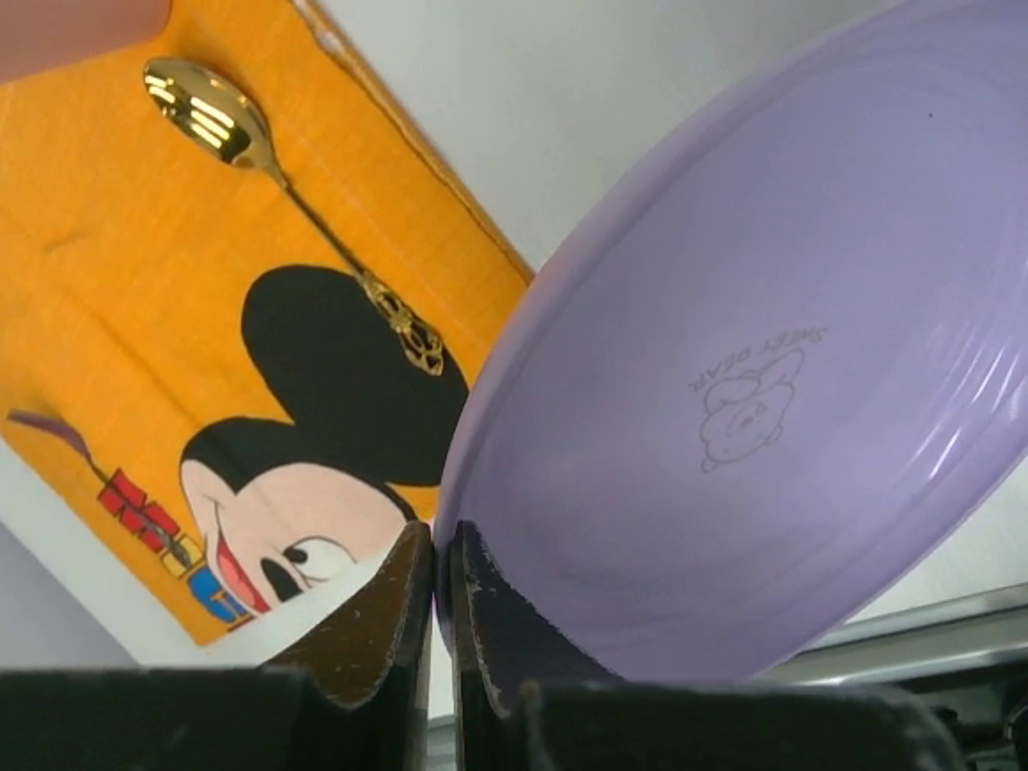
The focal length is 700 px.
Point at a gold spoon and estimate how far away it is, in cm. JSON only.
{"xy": [202, 105], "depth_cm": 32.8}
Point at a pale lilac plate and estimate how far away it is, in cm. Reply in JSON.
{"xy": [750, 394], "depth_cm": 15.8}
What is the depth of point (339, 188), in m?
0.344
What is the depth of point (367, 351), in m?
0.392
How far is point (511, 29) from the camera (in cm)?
27.0
